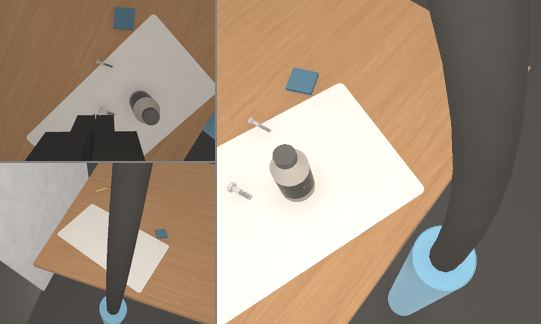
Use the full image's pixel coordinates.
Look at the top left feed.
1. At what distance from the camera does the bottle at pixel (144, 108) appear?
12.2 inches
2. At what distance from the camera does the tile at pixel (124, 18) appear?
14.5 inches
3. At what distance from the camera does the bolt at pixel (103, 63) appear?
15.0 inches
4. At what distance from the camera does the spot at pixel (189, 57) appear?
15.3 inches
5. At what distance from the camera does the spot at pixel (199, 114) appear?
16.2 inches
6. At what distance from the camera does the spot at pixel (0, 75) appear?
15.6 inches
